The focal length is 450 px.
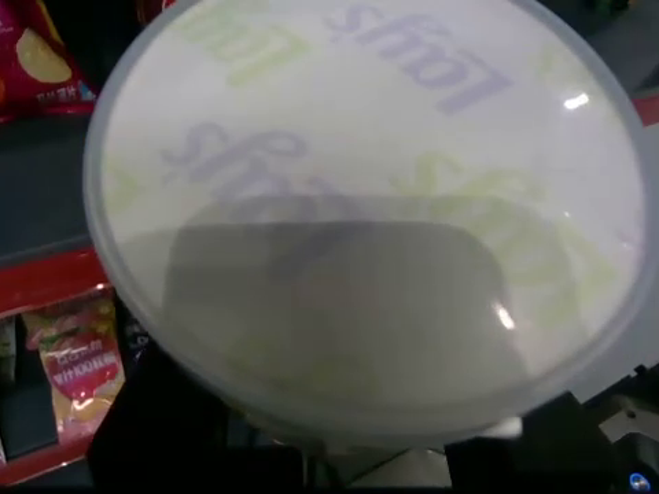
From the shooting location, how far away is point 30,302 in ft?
1.06

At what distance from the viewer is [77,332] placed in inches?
26.38

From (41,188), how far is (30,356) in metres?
0.43

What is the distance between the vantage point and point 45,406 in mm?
631

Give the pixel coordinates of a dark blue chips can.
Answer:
[367, 205]

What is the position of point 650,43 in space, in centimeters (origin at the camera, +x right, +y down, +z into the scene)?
(45.1, -28.8, 67.4)

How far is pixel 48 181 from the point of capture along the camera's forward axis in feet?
1.24

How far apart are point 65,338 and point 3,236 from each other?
1.279 ft

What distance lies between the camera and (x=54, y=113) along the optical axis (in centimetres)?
43.6

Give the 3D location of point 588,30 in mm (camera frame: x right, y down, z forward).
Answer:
(364, -306, 667)

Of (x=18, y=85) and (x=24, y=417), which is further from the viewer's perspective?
(x=24, y=417)

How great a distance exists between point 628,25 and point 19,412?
106.6 centimetres

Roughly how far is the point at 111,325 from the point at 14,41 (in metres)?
0.44

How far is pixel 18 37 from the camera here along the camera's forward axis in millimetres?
384

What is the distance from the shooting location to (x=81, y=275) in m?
0.33

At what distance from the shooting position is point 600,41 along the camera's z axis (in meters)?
0.65
